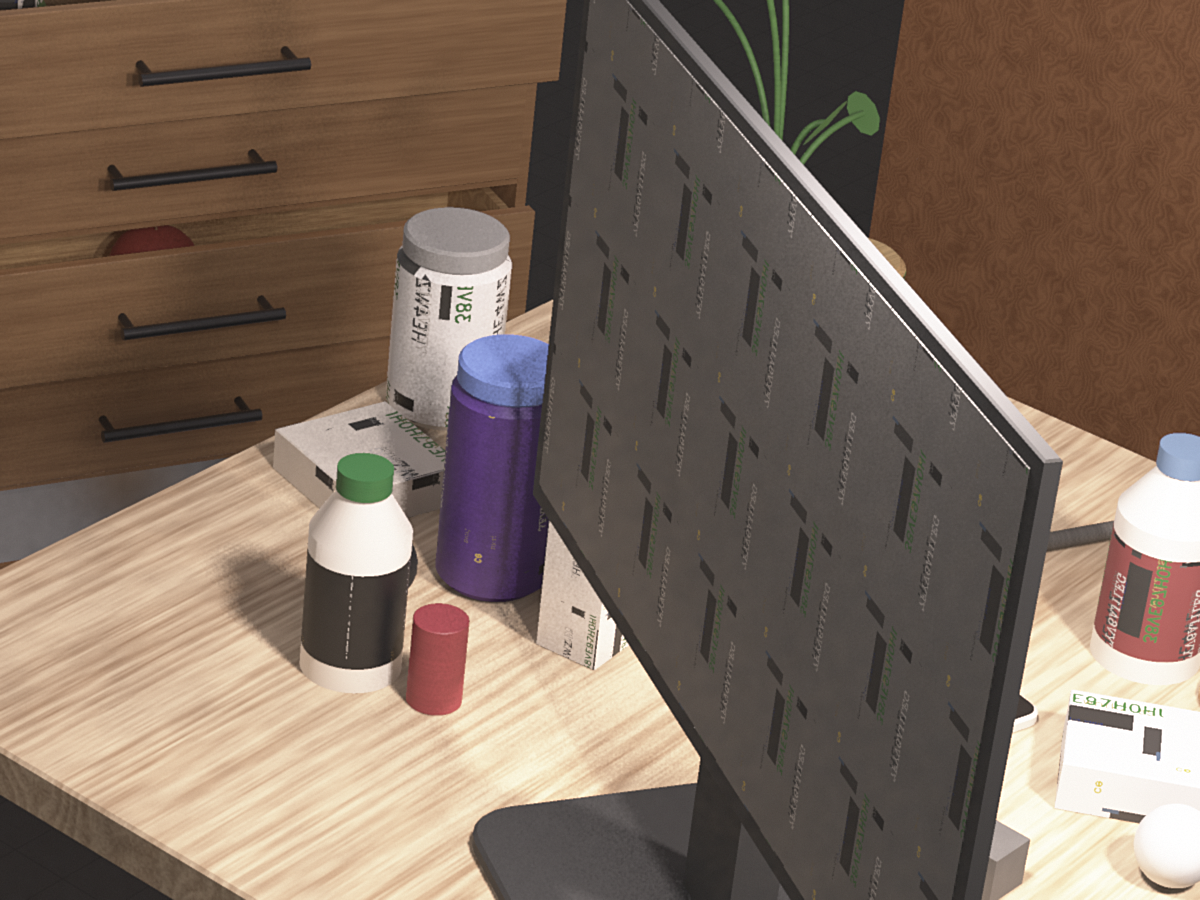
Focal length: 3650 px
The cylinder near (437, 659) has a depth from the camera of 1.92 meters.
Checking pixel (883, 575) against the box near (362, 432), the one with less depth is pixel (883, 575).
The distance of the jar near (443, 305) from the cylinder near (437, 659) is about 0.31 meters.
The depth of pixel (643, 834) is 1.85 meters.
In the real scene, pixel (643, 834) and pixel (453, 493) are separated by 0.26 meters, point to point.
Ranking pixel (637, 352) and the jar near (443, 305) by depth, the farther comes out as the jar near (443, 305).
